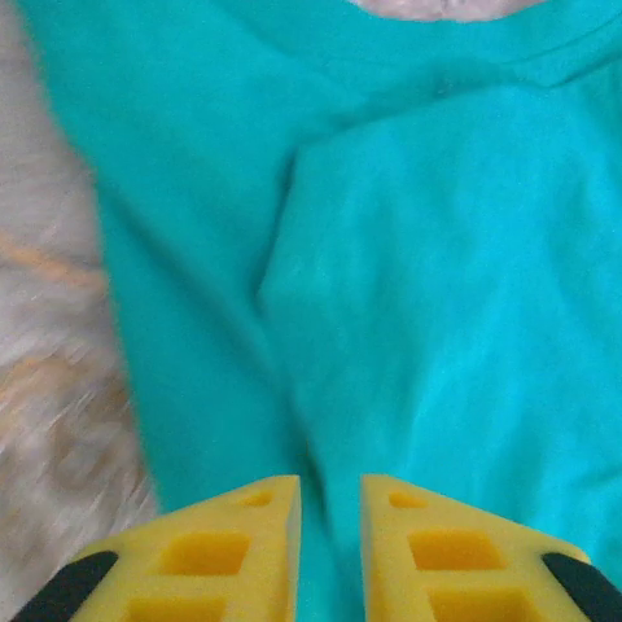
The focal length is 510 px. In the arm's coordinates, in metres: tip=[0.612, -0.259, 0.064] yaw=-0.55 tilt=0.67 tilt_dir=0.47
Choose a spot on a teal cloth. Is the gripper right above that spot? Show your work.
Teal cloth: pixel (424, 253)
Spot straight below the gripper: (281, 472)
Error right in the picture ≈ 0.040 m
Error up in the picture ≈ 0.056 m
Picture right, in the arm's axes = (cos(yaw), sin(yaw)) = (cos(-0.55), sin(-0.55)) = (0.853, -0.523)
Picture up, in the arm's axes = (-sin(yaw), cos(yaw)) = (0.523, 0.853)
Move = error right * picture right + error up * picture up = 0.040 * (0.853, -0.523) + 0.056 * (0.523, 0.853) = (0.063, 0.027) m
Goal = tip + move = (0.612, -0.259) + (0.063, 0.027) = (0.675, -0.232) m
Length of the move = sqrt(0.063^2 + 0.027^2) = 0.069 m
Lined up (within 0.02 m)? 0.069 >= 0.02, so no
